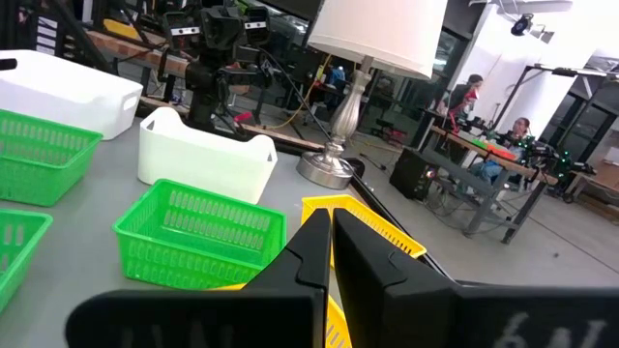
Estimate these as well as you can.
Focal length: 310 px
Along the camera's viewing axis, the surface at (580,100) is 3800mm out.
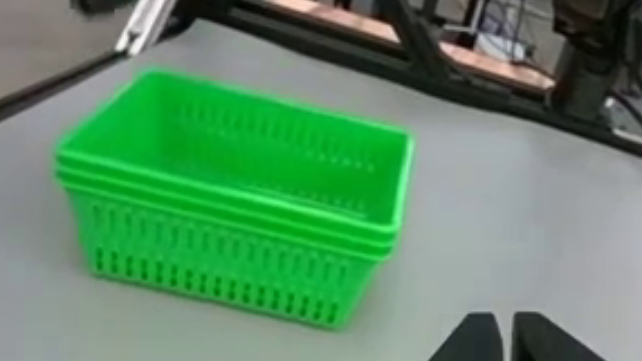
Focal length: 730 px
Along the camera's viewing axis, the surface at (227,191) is 326mm out.
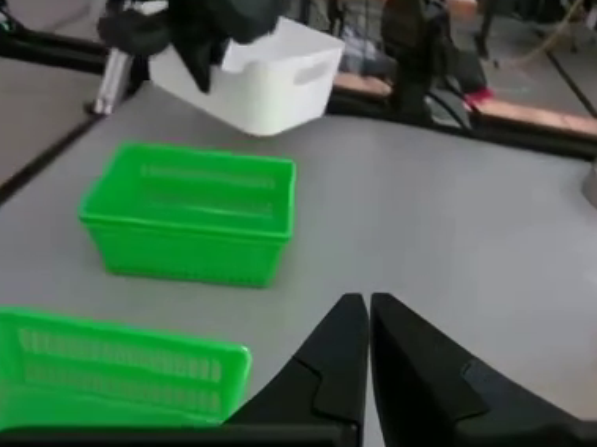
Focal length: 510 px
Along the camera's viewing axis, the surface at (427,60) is 630mm out.
